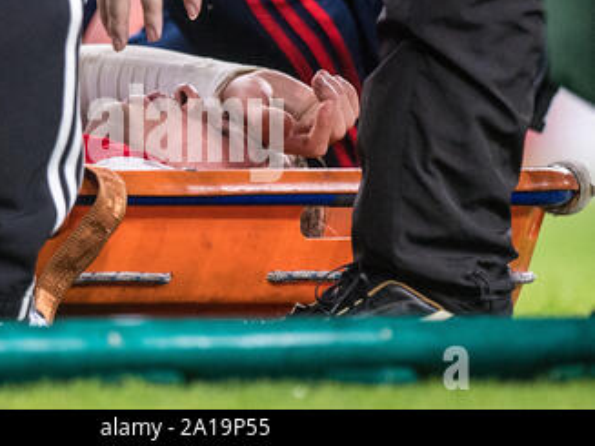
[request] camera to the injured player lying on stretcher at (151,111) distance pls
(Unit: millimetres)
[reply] 2496 millimetres
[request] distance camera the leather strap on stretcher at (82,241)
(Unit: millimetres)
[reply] 2142 millimetres
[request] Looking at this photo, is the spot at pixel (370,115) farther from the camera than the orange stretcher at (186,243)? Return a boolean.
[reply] false
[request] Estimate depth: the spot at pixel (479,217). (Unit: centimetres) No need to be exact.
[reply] 198 centimetres
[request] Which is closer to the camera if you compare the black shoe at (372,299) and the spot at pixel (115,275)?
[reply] the black shoe at (372,299)
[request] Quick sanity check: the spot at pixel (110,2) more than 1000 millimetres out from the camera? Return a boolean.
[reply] true
